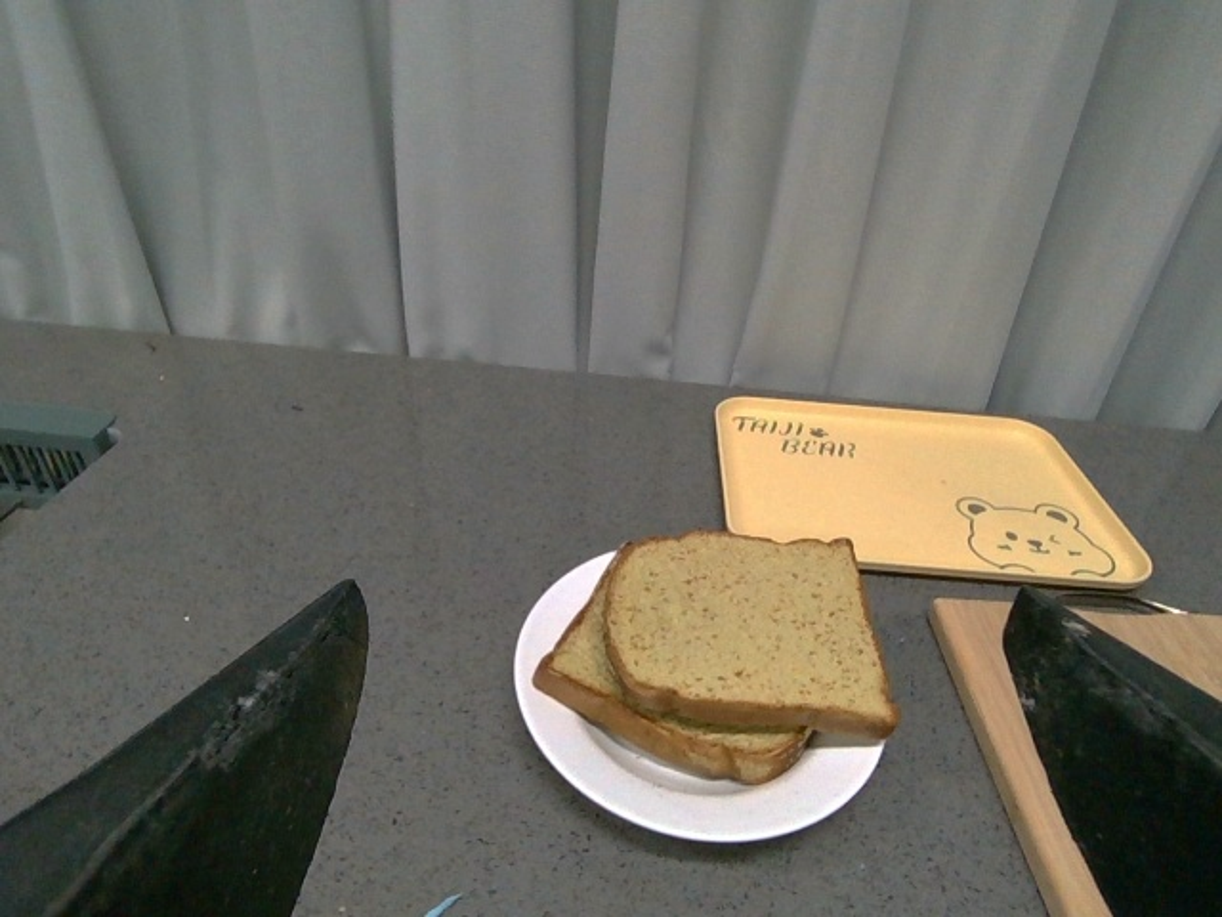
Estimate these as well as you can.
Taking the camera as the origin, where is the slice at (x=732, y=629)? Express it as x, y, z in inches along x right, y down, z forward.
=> 2.4, 3.2, 15.3
